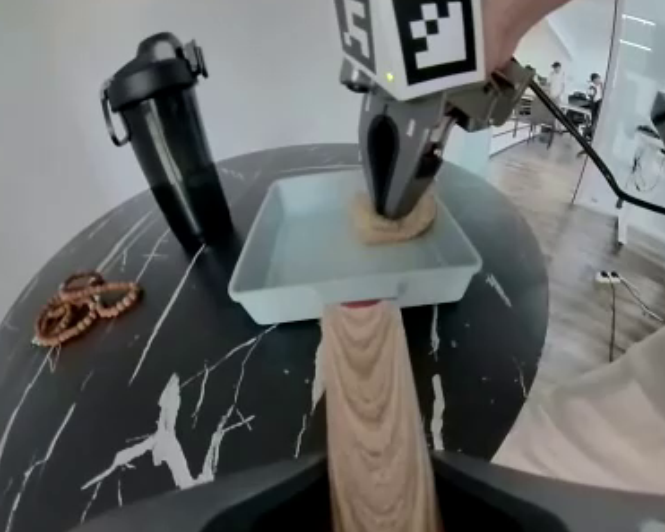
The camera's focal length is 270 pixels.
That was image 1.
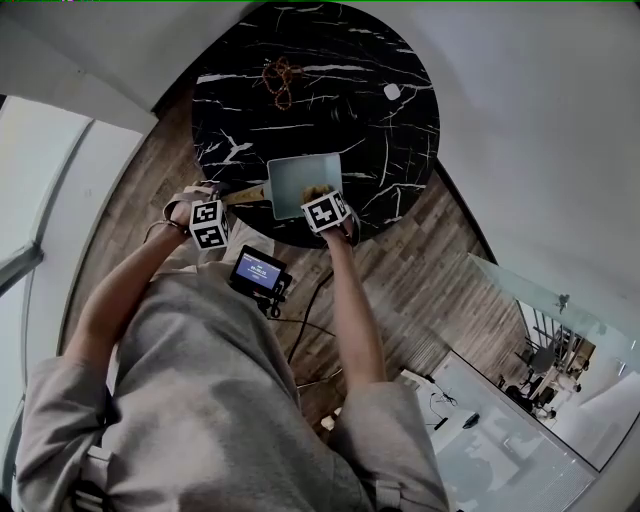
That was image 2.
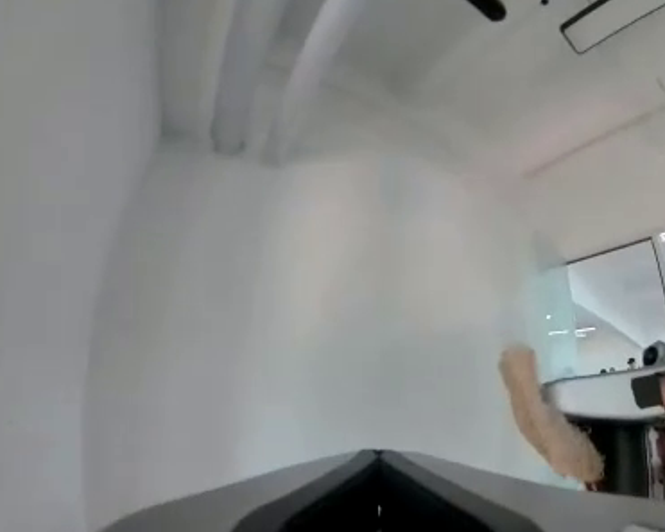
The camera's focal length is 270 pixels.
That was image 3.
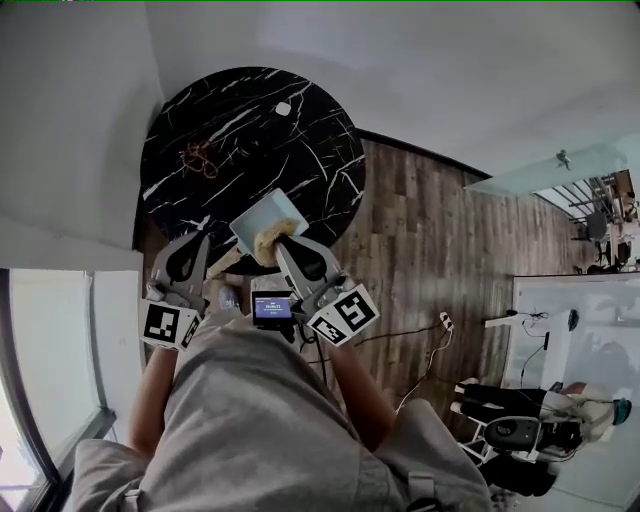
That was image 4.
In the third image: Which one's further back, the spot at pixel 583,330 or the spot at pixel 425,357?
The spot at pixel 583,330.
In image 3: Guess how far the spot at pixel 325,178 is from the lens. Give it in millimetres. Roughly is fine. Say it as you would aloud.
One thousand three hundred twenty-six millimetres.
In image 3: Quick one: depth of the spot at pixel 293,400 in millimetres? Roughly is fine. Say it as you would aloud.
Nine hundred eighteen millimetres.
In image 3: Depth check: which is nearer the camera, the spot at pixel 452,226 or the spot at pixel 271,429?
The spot at pixel 271,429.
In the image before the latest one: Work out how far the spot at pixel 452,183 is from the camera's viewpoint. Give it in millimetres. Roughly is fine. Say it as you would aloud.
One thousand six hundred eighty-nine millimetres.
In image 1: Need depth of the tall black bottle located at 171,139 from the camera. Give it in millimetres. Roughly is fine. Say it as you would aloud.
Two hundred forty-three millimetres.
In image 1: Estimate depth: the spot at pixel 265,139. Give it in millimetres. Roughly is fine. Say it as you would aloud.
Nine hundred seventy millimetres.
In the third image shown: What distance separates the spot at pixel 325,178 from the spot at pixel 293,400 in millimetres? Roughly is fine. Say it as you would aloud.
One thousand nine millimetres.
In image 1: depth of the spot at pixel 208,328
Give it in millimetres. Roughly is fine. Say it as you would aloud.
One hundred ninety-seven millimetres.
